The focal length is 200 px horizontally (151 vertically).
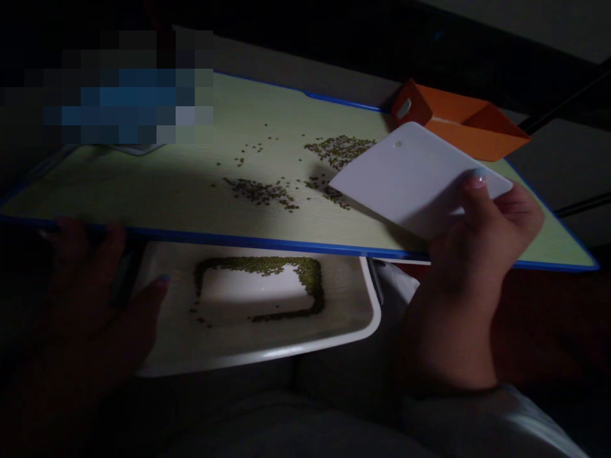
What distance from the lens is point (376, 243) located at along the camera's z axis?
20.5 cm

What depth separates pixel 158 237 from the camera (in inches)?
7.14

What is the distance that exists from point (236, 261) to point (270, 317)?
119 millimetres

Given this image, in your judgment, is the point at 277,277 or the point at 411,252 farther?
the point at 277,277

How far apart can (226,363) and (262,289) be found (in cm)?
13.8

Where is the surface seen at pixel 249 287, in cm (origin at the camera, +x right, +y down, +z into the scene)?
(-8.3, 11.5, 30.0)

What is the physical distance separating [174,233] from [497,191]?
27.0cm

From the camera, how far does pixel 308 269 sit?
0.34m

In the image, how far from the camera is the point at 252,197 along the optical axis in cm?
21.6

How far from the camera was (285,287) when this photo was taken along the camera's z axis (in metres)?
0.32

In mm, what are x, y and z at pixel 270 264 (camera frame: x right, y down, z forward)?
(-56, 78, 327)

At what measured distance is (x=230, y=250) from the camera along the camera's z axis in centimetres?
31.9

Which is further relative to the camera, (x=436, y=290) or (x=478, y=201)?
(x=436, y=290)

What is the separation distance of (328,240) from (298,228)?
0.04m

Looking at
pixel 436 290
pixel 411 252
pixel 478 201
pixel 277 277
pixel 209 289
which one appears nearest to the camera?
pixel 478 201

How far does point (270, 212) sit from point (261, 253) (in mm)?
147

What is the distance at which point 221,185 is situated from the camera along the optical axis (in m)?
0.22

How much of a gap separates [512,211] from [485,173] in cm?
4.4

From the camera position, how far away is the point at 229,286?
0.969 feet

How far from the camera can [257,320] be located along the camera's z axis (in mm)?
282

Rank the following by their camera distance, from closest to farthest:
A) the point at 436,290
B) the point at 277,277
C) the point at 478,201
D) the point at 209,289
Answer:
the point at 478,201, the point at 436,290, the point at 209,289, the point at 277,277

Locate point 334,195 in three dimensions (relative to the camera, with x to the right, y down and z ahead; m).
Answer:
(0.035, -0.053, 0.238)
